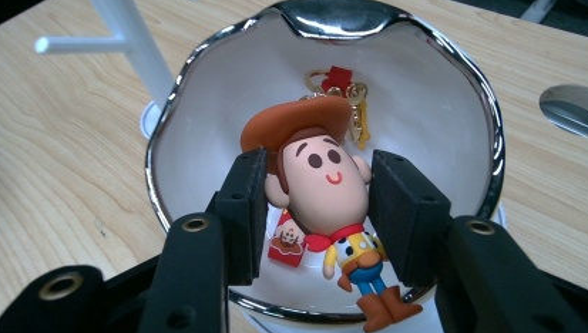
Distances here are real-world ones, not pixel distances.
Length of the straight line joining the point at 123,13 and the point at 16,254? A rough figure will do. about 0.17 m
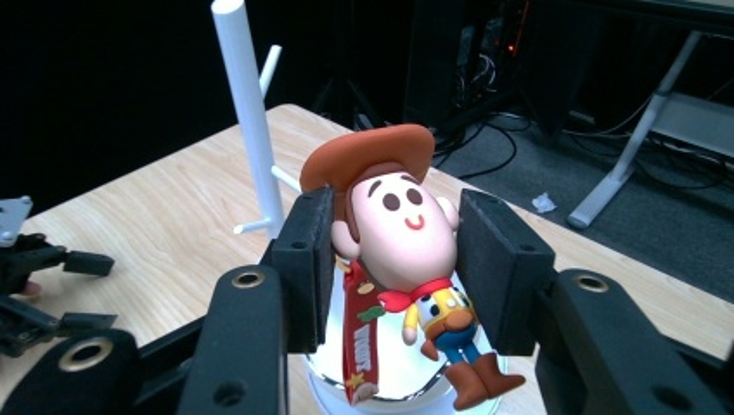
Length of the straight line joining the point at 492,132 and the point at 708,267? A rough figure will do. about 0.96 m
